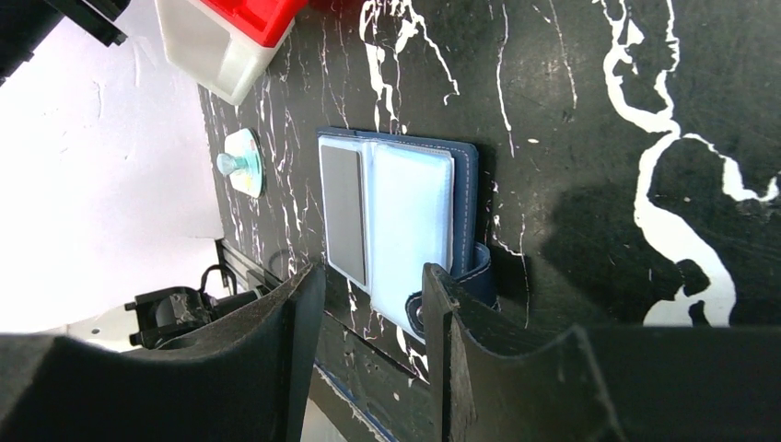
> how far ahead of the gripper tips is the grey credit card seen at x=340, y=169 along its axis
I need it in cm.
Around 11 cm.
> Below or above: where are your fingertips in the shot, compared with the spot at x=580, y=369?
Above.
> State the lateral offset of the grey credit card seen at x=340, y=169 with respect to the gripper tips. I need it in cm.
Left: 2 cm.
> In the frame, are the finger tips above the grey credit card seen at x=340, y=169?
No.
